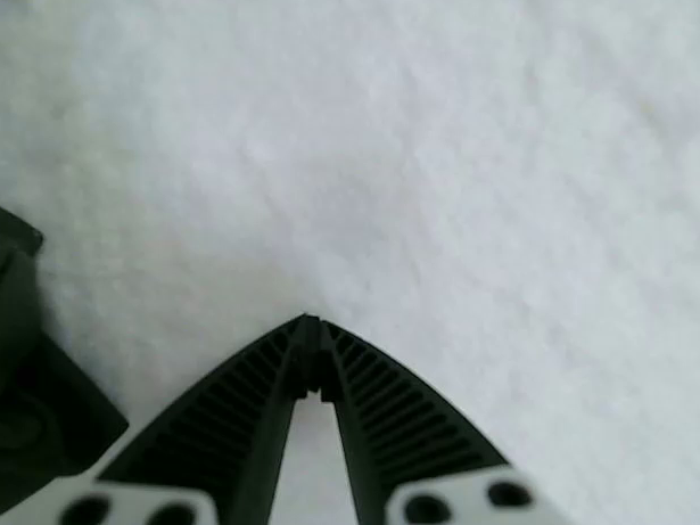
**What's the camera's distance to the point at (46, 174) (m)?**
Approx. 0.136m.

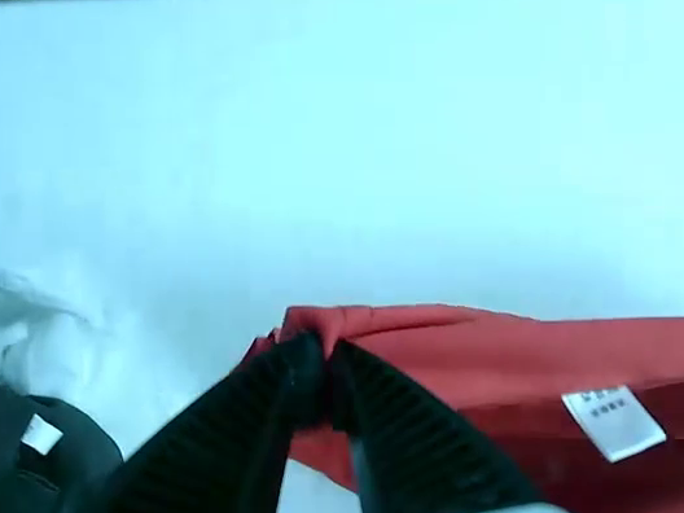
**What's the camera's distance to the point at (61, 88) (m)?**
Approx. 0.412m.

